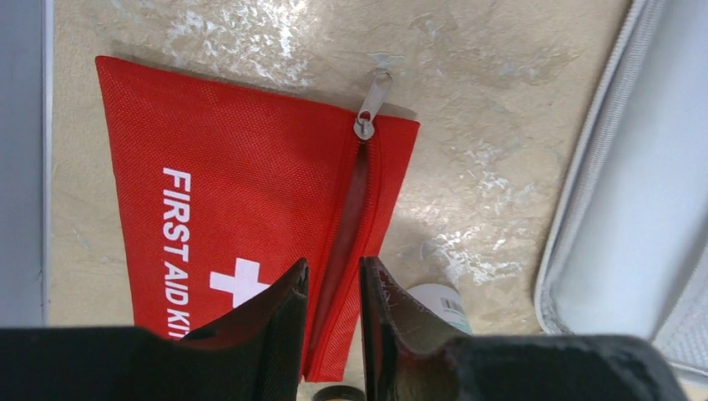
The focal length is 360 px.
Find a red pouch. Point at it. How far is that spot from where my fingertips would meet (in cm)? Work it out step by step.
Where the fingertips would meet: pixel (340, 264), depth ≈ 14.8 cm
Red pouch: pixel (256, 188), depth ≈ 16.7 cm
Ahead = object depth - fingertip depth = 16.7 - 14.8 = 1.9 cm
Right of the fingertips ≈ -4.0 cm
Down from the fingertips ≈ -3.2 cm
Distance = √(ahead² + right² + down²) = √(1.9² + (-4.0)² + (-3.2)²) = 5.5 cm
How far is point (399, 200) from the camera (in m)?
0.19
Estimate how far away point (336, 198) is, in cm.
17.0
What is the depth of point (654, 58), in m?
0.15
